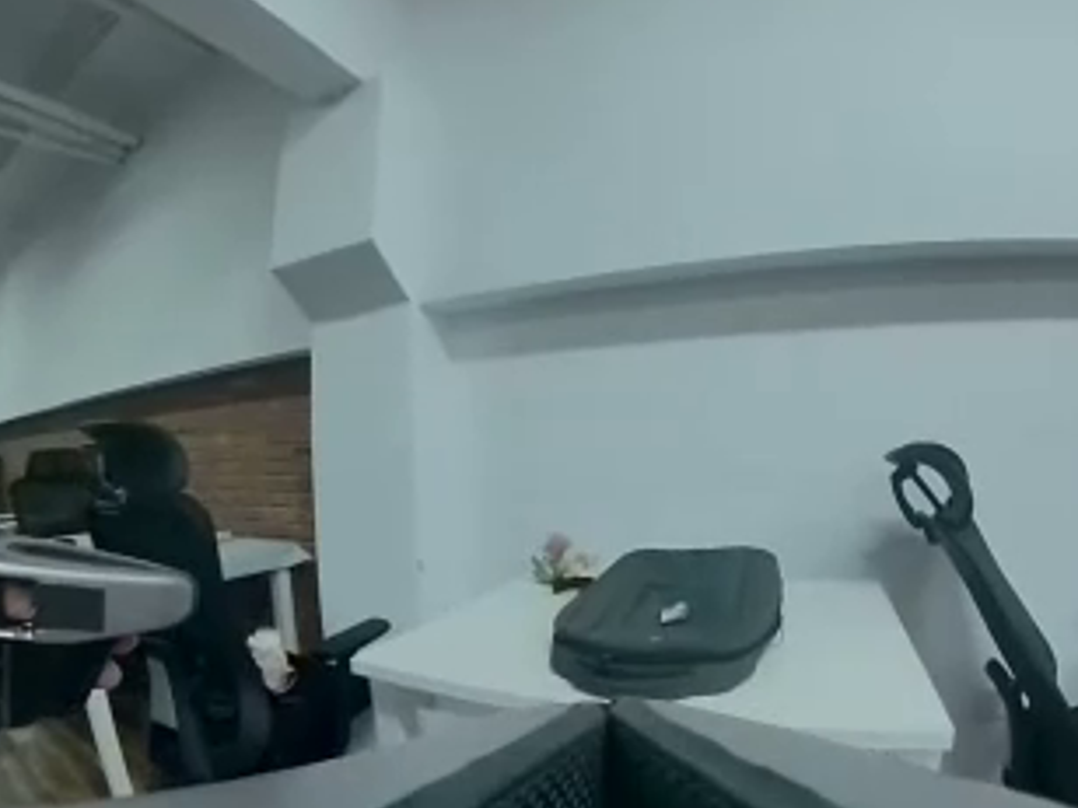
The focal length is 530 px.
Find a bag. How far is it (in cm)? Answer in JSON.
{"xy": [719, 592], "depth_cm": 84.8}
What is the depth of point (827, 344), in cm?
124.9
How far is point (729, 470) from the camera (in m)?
1.318
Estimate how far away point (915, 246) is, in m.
1.077
